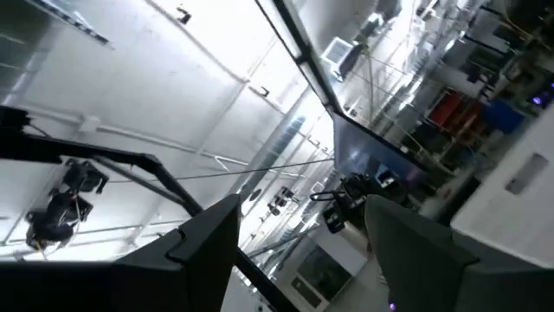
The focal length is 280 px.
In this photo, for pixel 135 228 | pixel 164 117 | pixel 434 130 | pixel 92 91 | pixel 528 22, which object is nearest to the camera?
pixel 92 91

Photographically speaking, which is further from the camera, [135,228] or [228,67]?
[135,228]

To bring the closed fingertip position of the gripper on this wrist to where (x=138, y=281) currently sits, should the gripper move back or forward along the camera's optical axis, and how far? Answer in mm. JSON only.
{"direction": "back", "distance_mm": 67}

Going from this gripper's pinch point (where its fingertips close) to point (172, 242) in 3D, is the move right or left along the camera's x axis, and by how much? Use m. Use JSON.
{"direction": "left", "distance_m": 0.035}

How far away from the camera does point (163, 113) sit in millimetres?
2407

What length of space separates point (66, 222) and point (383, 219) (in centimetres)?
269.3

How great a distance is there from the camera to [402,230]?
0.079 m

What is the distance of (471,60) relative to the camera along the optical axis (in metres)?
4.248

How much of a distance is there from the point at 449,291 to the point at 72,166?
8.430 feet

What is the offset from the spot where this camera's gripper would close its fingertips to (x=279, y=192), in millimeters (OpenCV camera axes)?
(15, 536, 4290)

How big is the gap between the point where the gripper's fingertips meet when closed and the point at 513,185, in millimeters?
551

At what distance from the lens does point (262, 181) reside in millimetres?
4041

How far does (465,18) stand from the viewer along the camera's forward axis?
13.641 ft

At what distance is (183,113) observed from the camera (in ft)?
8.334

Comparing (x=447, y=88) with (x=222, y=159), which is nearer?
(x=222, y=159)

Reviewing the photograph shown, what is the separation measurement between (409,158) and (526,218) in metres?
0.583

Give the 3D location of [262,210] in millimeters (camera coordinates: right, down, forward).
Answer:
(-228, 814, 4335)

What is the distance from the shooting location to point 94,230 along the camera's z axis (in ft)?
8.772

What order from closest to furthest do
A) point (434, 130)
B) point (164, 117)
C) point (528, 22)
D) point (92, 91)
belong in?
point (92, 91) → point (164, 117) → point (528, 22) → point (434, 130)

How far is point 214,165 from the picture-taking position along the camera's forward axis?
3235 millimetres

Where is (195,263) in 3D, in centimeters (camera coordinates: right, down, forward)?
(-1.8, 2.4, 6.3)

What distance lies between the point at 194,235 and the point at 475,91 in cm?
516.5

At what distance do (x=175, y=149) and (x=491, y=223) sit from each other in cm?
262.4

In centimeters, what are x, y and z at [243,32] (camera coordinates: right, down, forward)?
(-29.6, -108.8, 244.5)

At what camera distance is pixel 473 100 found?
13.668ft

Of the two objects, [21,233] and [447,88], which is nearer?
[21,233]

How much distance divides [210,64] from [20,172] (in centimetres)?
156.6
